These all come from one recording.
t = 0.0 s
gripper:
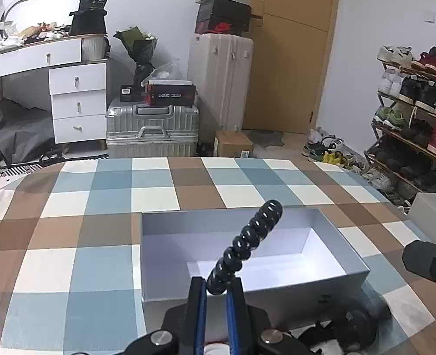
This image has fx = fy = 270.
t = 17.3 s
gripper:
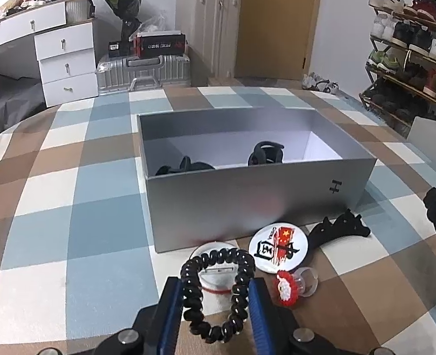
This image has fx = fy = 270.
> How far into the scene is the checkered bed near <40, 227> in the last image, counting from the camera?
0.190 m
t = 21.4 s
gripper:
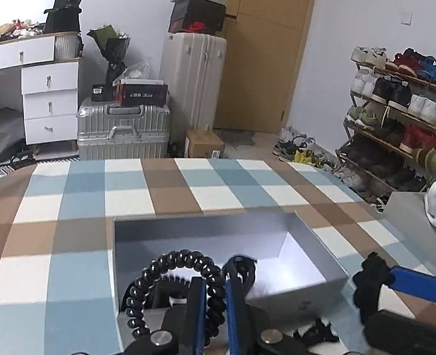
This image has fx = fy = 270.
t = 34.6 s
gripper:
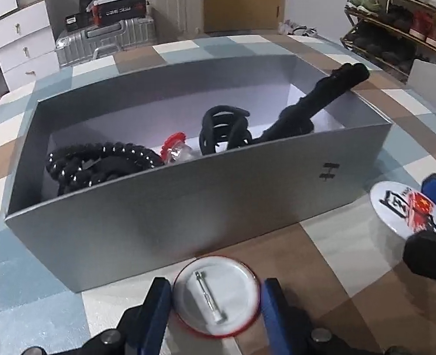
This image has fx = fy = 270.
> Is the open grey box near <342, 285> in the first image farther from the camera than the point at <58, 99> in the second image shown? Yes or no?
no
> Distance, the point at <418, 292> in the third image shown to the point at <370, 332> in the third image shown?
0.102 m
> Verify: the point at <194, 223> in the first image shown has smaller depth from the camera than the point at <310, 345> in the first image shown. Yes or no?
no
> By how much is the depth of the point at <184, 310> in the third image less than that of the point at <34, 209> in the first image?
0.214 m
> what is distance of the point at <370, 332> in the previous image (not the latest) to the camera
0.088 m
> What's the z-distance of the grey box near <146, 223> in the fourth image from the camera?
0.100 m
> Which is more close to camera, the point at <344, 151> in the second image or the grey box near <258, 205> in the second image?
the grey box near <258, 205> in the second image
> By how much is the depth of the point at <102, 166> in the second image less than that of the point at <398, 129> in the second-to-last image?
1.063 m
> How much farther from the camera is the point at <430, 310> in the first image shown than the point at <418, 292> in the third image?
0.074 m
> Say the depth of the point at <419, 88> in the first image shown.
1.077 m
